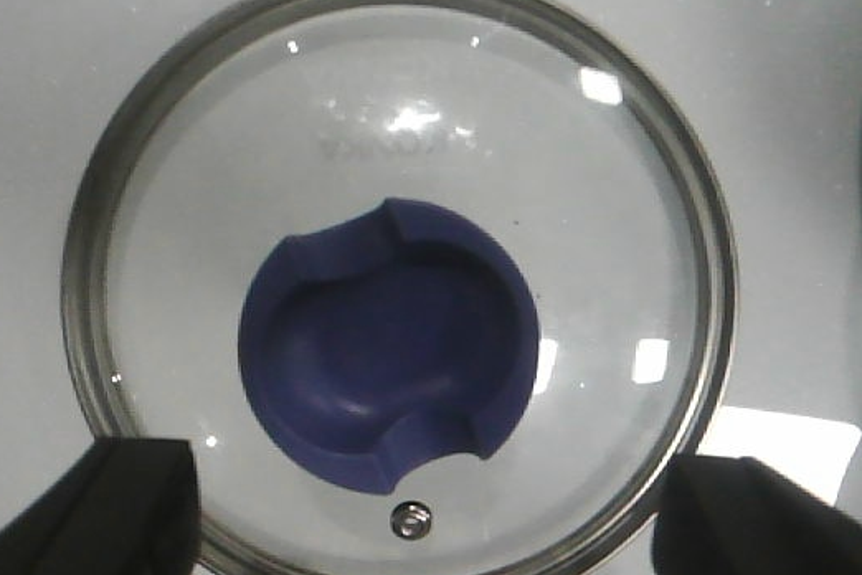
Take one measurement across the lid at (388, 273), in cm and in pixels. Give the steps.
True size ≈ 17.9 cm
Opposite edges: (188, 35), (618, 548)
Apparent size = √((618 - 188)² + (548 - 35)²) = 669 px
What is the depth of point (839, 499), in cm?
22.7
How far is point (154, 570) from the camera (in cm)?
8.6
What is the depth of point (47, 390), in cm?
22.9
